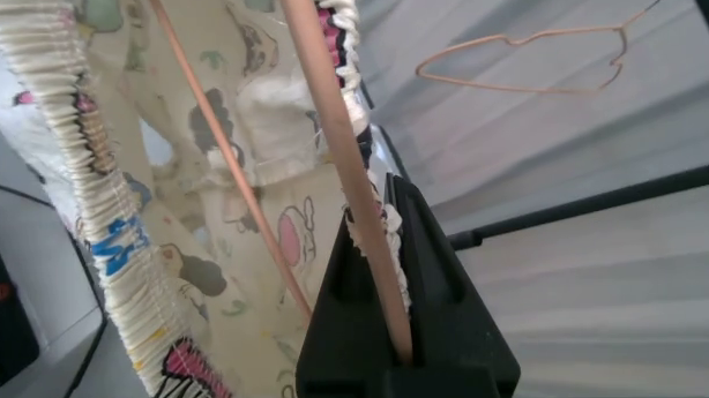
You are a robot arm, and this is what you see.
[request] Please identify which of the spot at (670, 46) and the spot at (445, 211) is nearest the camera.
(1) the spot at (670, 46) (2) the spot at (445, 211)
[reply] 1
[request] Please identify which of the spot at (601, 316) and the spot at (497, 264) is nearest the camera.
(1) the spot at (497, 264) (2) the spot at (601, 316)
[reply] 2
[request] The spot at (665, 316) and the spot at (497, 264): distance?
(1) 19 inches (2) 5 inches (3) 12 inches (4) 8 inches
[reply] 1
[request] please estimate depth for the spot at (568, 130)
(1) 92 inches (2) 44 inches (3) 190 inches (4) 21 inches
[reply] 2
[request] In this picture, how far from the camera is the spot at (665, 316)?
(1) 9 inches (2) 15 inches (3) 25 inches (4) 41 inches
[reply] 4
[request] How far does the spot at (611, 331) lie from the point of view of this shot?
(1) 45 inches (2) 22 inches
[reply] 1
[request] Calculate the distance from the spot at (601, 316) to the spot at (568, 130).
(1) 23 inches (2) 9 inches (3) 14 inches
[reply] 1
